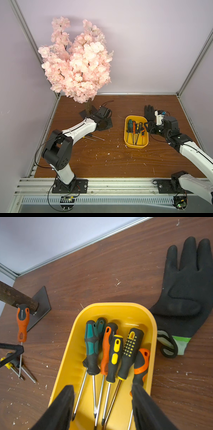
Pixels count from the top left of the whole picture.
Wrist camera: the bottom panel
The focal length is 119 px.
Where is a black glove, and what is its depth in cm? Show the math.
Location: (189, 290)
Opposite edges: (160, 352), (206, 238)
Apparent size = √((206 - 160)² + (352 - 238)²) = 123 px
True size ≈ 22.8 cm
Depth = focal length · true size / apparent size = 119 · 22.8 / 123 = 22.1 cm
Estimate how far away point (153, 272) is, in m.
0.29
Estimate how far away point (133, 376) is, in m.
0.23
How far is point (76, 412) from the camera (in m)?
0.26
